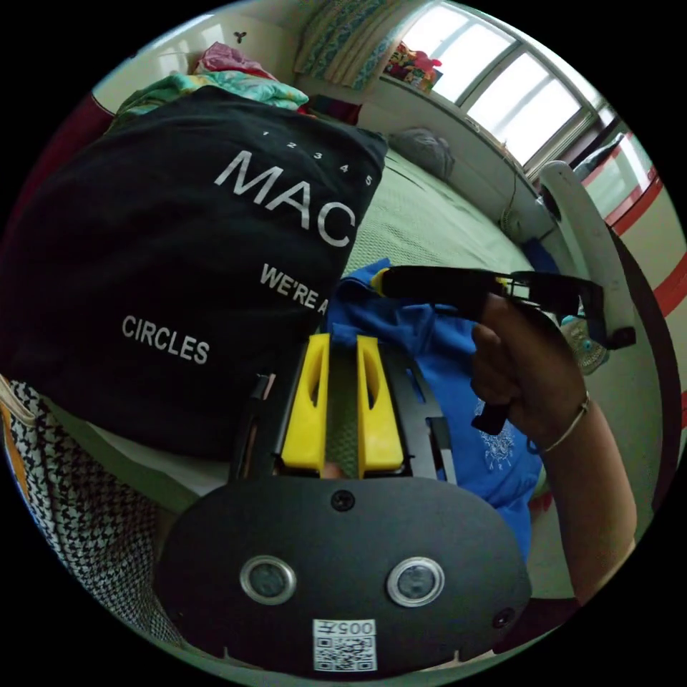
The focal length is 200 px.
whether the surface at [456, 207] is farther from the viewer than the surface at [268, 248]
(yes/no) Answer: Yes
The surface at [204, 436] is how far from the camera? Tell me briefly. Answer: The depth is 10.0 cm.
Need depth of the surface at [190, 469] from the camera. Tell me briefly. Answer: Close to 10.7 cm.
Less than 20 cm from the camera: is that where the surface at [232, 319] is? (yes/no) Answer: Yes
